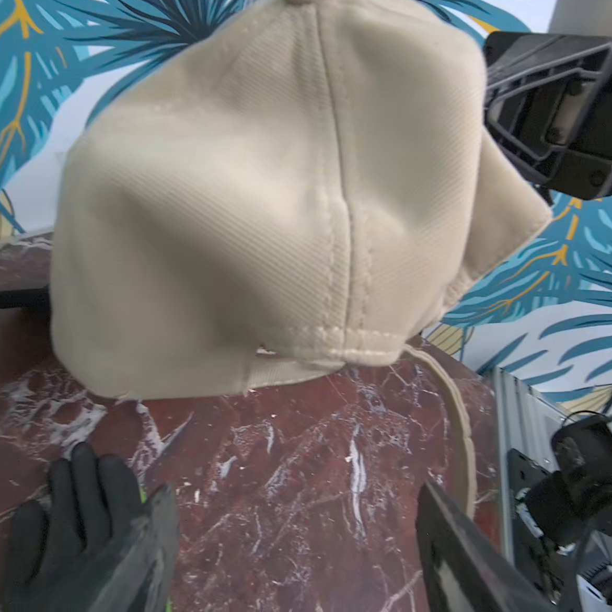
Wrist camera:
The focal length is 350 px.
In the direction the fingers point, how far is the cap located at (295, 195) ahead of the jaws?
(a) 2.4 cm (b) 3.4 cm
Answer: (b)
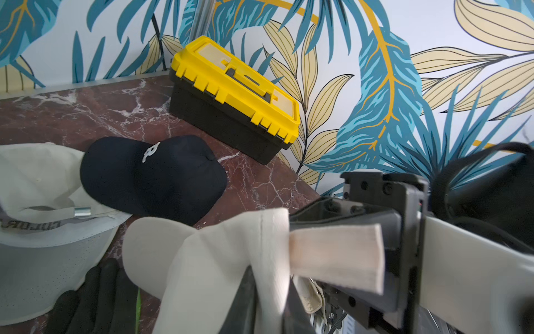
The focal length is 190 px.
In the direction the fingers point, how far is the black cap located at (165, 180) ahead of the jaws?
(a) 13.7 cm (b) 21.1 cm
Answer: (b)
